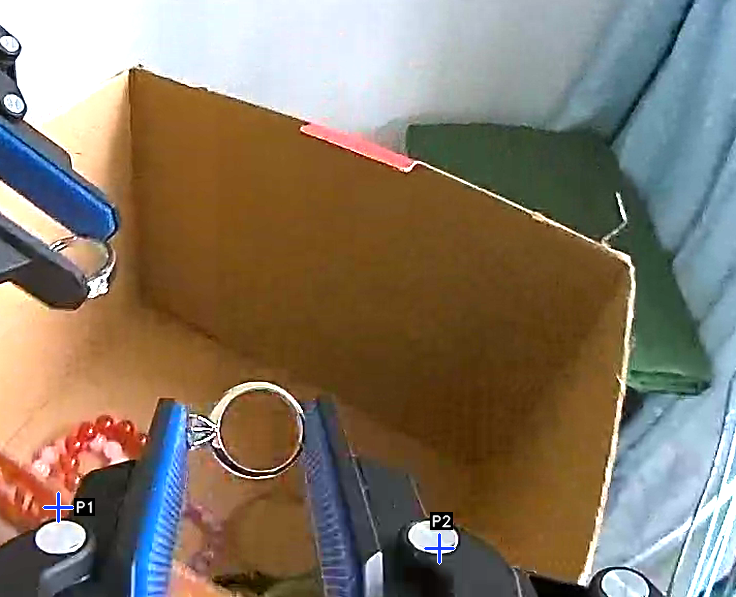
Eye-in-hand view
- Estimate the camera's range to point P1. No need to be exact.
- ~170 mm
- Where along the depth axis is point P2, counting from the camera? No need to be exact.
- ~77 mm
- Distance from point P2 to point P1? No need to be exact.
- ~142 mm
